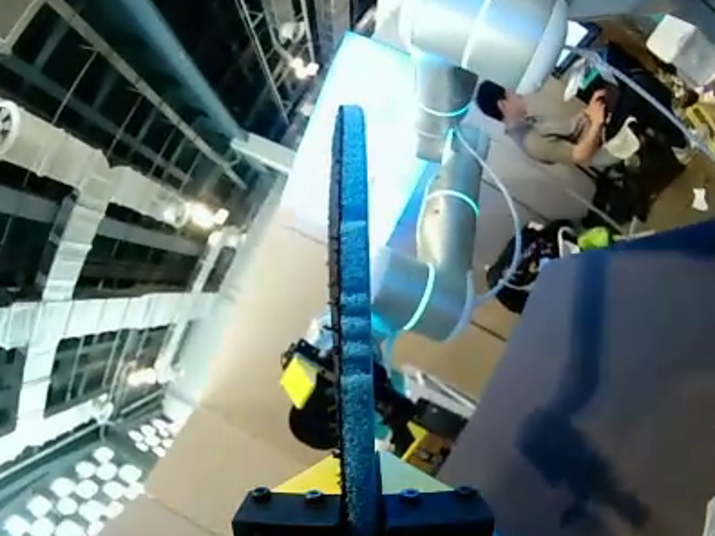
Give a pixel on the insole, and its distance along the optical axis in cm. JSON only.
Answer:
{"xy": [352, 299], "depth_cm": 7.9}

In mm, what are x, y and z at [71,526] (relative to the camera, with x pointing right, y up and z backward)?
(-3970, -3357, -3194)

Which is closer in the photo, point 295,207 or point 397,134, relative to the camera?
point 397,134

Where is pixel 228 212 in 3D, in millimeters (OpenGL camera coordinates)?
(-2239, 995, -6408)

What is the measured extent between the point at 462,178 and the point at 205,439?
8.514ft

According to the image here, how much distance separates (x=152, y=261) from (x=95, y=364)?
1.87m

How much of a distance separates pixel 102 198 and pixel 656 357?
4586mm

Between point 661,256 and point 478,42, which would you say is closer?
point 478,42

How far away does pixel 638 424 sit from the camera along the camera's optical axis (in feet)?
1.34

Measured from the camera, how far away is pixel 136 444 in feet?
16.93

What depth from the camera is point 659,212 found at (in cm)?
155.6

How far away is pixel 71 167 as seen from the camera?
2924mm

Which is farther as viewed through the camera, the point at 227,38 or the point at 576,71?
the point at 227,38

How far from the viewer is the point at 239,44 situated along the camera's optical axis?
186.76 inches

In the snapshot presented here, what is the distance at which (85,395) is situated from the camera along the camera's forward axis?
15.155ft

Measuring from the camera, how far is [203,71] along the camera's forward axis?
439.1 cm

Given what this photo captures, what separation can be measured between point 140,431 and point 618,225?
7.09 meters

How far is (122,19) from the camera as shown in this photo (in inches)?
114.53
